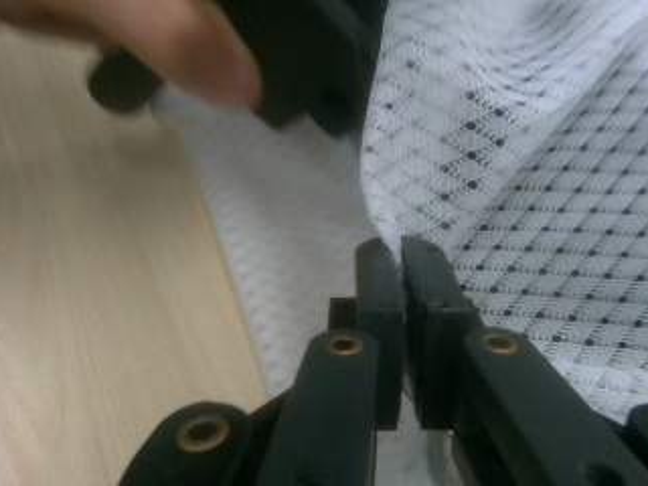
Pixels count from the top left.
Now find how far the bag at (584, 221) is from point (495, 365).
A. 7.7cm
B. 15.5cm
B
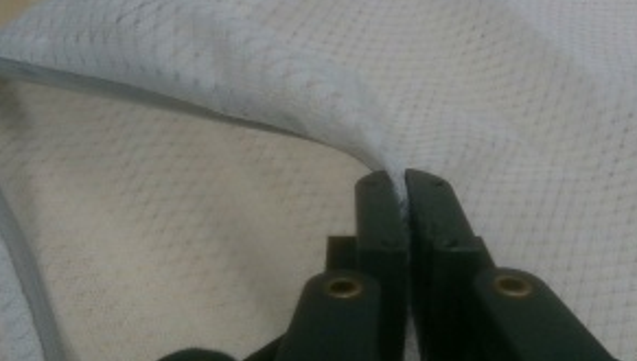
Now find how far point (482, 152) is from point (325, 292).
A. 30.6cm
B. 7.1cm
C. 63.8cm
D. 14.7cm
D
